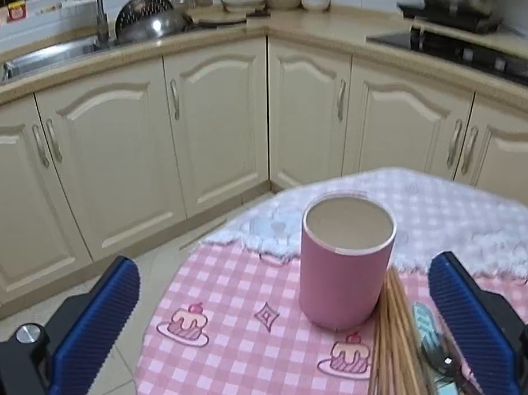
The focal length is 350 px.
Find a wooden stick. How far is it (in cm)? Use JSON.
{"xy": [373, 368], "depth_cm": 27.1}
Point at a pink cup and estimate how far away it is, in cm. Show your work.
Pixel: (348, 234)
Edge pixels: (300, 258), (388, 265)
Size in the image = √((388 − 300)² + (265 − 258)²) = 88 px
Real size ≈ 7.5 cm
Depth = focal length × real size / size in the image = 350 × 7.5 / 88 = 29.8 cm
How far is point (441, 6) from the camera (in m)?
0.97
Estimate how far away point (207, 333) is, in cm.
30.8
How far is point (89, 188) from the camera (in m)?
1.05
